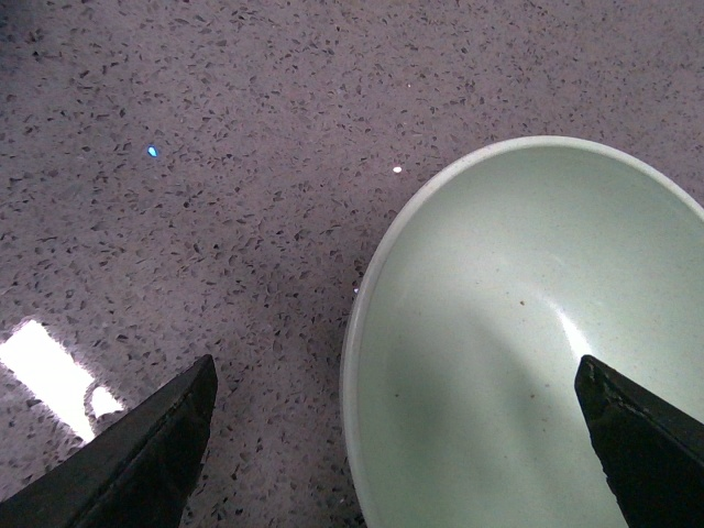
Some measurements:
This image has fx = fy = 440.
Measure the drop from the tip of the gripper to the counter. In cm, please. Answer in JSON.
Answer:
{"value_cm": 4.9}
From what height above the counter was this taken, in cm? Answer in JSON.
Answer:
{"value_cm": 14.5}
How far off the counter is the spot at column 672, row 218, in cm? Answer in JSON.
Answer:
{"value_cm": 5.2}
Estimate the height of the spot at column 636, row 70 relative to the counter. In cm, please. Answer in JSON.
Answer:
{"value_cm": 0.0}
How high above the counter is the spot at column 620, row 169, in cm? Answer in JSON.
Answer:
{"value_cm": 5.6}
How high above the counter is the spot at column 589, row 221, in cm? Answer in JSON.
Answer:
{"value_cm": 3.6}
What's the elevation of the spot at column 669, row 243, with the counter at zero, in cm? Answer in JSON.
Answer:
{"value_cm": 4.6}
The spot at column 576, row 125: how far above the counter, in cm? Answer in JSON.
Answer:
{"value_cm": 0.0}
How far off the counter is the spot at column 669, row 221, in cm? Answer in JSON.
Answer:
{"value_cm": 5.1}
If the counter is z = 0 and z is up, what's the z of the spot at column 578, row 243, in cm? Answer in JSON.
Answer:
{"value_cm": 2.8}
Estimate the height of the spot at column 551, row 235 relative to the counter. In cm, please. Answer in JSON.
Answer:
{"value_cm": 2.6}
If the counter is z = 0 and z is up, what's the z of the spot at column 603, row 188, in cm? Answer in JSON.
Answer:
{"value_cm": 4.8}
